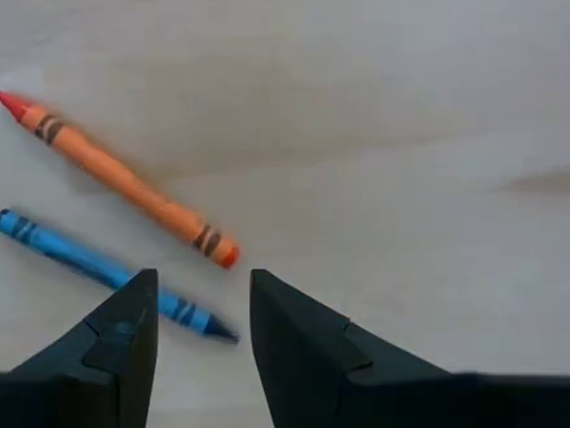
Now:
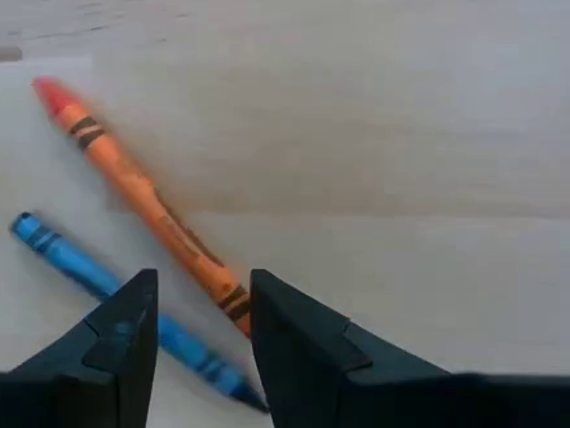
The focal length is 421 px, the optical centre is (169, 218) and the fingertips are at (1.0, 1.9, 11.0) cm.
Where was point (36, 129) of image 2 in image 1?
[3, 135]
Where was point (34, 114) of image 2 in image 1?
out of view
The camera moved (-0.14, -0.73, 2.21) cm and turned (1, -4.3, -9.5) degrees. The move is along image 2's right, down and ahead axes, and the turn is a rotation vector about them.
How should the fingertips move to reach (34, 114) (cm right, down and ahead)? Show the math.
In image 1: out of view, so can't triangulate
Depth ≈ 12.2 cm
Right of the camera = (x − centre x) × depth ÷ focal length = (34 − 169) × 12.2 ÷ 421 = -3.9 cm
Down from the camera = (y − centre y) × depth ÷ focal length = (114 − 218) × 12.2 ÷ 421 = -3.0 cm
Offset = (right, down, depth) − fingertips = (-3.9, -3.0, 12.2) − (1.0, 1.9, 11.0) = (-4.9, -4.9, 1.2) cm
Between the fingers? no
